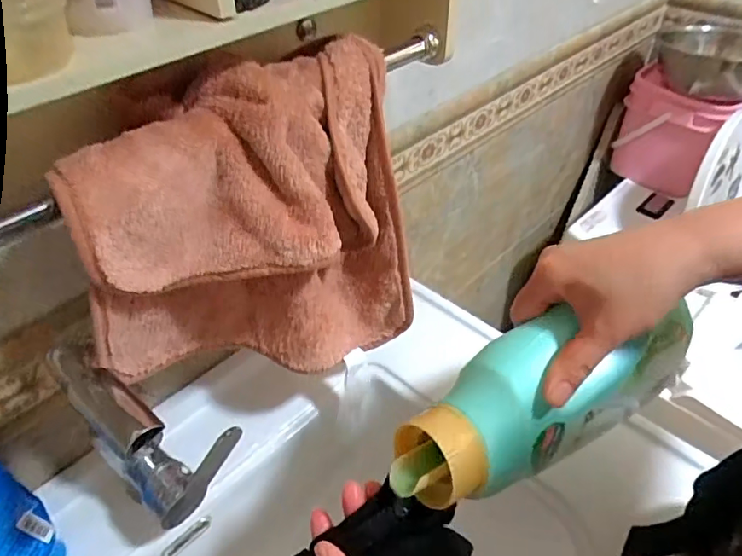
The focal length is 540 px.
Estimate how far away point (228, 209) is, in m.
0.374
